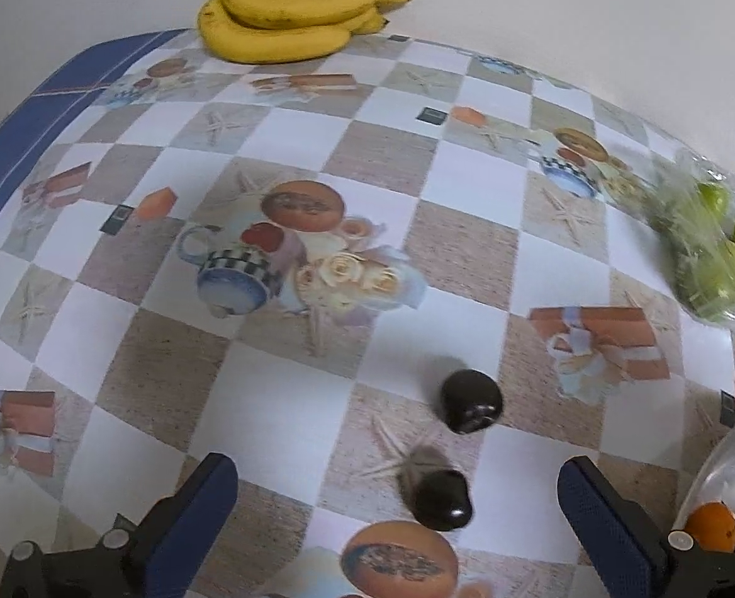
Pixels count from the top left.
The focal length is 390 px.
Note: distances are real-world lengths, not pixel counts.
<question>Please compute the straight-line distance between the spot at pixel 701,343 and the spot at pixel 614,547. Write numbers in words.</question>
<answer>twenty-three centimetres</answer>
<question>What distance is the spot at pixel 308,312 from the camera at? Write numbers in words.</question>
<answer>twenty centimetres</answer>
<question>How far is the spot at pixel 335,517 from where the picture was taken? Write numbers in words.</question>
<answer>fifteen centimetres</answer>
